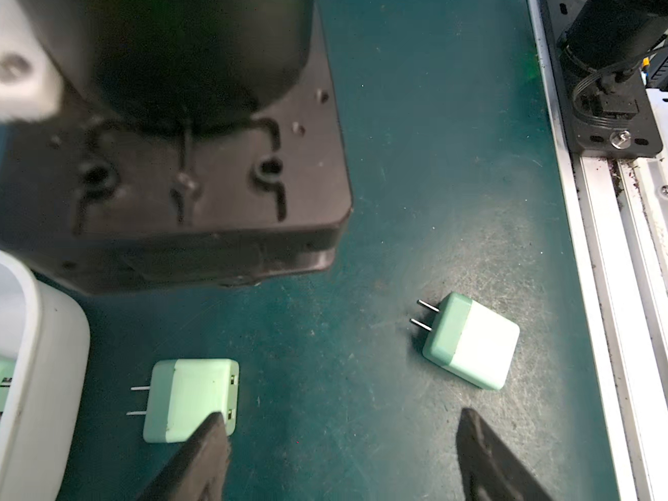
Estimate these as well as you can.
Which side would I find the mint plug at (190,397) on relative to my fingers, left or right?
left
Would moving the gripper 3 cm in its pointing direction leave it still before the mint plug at (190,397)? Reply YES or NO.
YES
